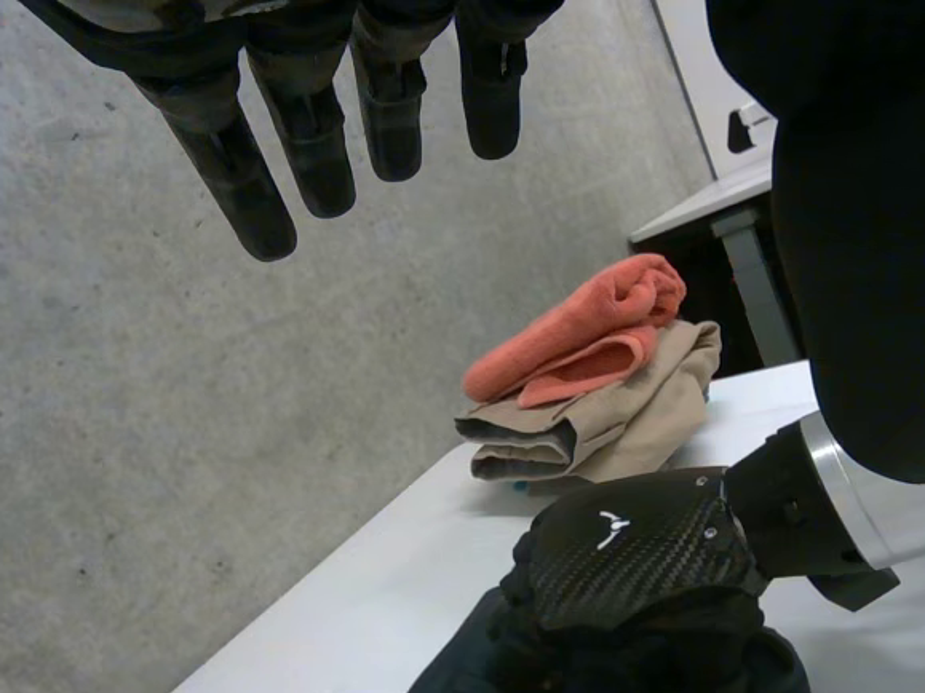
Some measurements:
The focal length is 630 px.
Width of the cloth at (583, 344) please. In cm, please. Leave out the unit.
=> 8.8
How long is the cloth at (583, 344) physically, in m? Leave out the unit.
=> 0.203
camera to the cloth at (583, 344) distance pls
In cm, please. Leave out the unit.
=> 59.4
